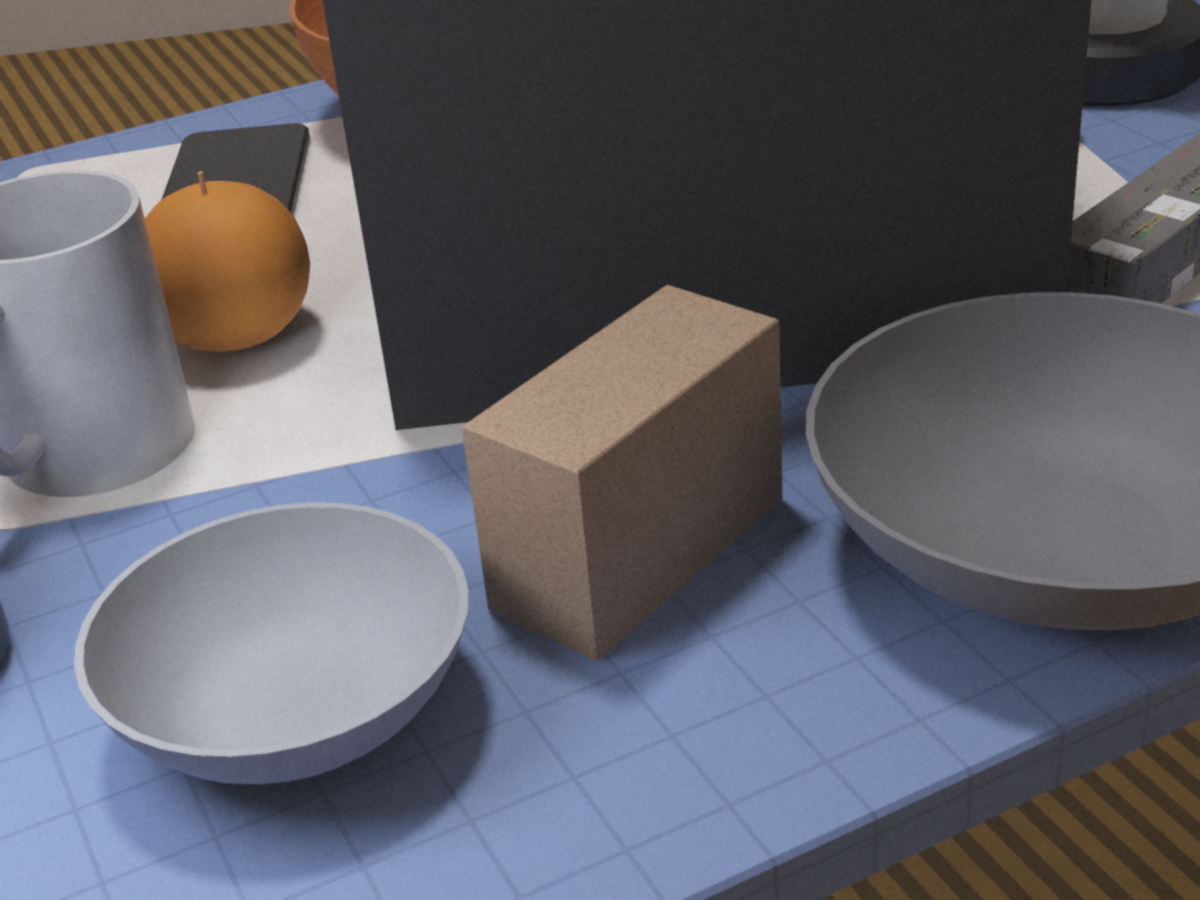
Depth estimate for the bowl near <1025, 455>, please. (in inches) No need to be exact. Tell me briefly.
Close to 28 in.
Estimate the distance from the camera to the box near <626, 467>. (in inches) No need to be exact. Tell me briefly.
About 24 in from the camera.
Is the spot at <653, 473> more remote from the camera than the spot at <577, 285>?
Nope.
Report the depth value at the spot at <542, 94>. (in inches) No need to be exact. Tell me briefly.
Roughly 27 in.
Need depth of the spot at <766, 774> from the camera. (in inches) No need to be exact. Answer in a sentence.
The spot at <766, 774> sits about 23 in away.
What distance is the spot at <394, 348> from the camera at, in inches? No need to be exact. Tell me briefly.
29 in, roughly.
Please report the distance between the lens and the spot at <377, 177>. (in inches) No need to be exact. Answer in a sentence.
I'd estimate 28 in.
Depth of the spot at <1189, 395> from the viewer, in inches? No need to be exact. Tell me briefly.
28 in, roughly.
